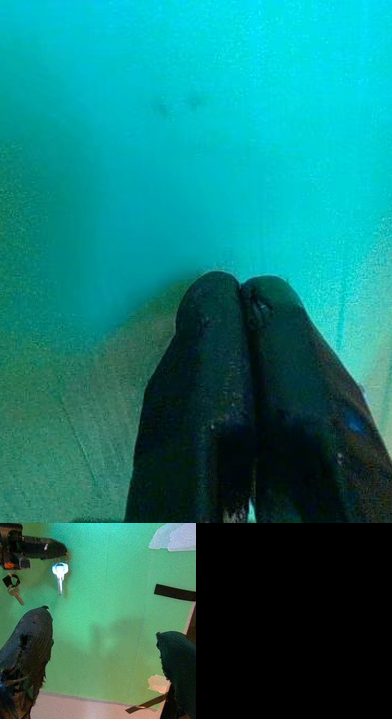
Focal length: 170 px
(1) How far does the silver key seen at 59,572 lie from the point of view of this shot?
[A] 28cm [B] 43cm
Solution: A
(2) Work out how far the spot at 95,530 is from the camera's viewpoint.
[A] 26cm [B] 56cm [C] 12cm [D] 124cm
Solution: A
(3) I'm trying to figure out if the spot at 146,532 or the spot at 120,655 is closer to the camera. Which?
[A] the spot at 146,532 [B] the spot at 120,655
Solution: A
